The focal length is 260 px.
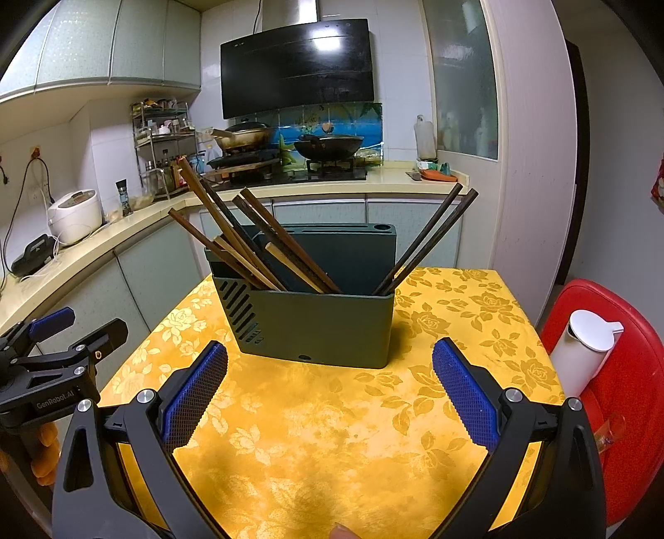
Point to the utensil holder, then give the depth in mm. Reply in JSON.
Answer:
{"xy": [316, 327], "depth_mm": 285}

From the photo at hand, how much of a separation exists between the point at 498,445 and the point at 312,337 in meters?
0.26

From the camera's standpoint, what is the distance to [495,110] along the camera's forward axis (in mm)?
507

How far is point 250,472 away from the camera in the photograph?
18.6cm

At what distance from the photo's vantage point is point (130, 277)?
0.72m

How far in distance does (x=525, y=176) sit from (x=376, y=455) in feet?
2.48

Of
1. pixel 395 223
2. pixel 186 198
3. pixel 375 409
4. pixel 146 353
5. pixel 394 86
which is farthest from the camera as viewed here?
pixel 394 86

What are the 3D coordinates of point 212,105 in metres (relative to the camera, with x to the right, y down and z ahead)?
(-0.750, -1.069, 1.255)

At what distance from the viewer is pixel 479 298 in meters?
0.41

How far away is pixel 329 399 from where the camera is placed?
0.27 metres

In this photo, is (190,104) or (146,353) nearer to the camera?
(146,353)

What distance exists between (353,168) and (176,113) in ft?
3.82

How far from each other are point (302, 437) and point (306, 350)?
0.370 ft

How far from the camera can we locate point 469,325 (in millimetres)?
353

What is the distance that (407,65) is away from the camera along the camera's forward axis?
102.5 centimetres

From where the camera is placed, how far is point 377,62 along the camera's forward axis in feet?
3.42

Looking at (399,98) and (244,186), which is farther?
(399,98)

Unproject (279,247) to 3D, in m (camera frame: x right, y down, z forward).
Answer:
(-0.045, -0.022, 0.228)
